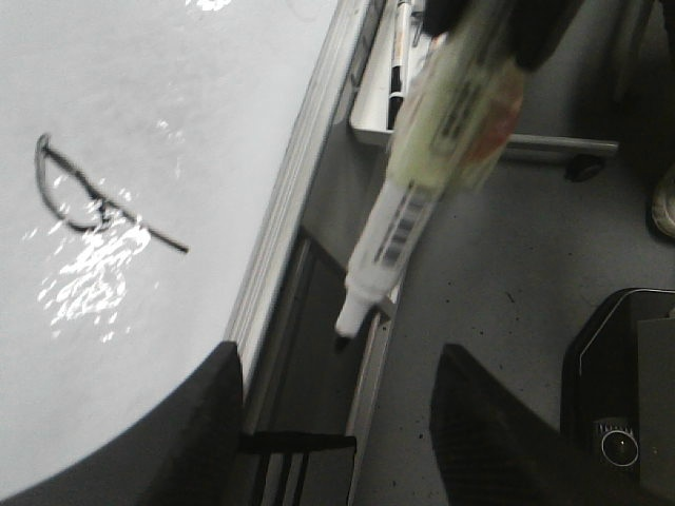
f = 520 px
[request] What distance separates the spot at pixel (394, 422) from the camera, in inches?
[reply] 39.9 inches
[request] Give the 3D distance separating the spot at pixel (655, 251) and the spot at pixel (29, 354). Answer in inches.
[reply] 42.3 inches
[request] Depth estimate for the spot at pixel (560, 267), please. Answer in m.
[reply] 1.039 metres
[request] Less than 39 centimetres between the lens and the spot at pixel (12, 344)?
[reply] yes
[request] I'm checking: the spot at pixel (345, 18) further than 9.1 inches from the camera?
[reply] yes
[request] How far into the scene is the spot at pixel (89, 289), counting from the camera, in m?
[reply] 0.231 metres
